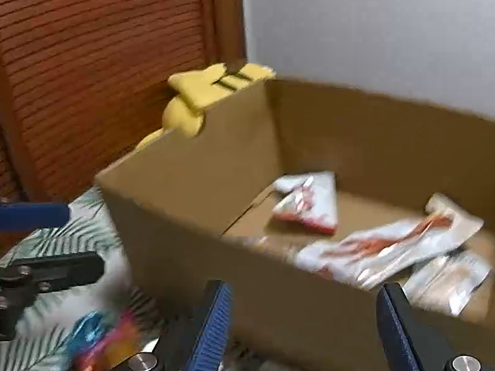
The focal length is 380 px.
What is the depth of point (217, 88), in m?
1.054
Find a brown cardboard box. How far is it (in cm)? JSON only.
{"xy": [313, 308], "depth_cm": 19.6}
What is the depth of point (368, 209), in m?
0.416
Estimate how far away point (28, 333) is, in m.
0.268
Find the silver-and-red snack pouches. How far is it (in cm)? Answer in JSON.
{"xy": [306, 205], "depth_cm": 40.8}
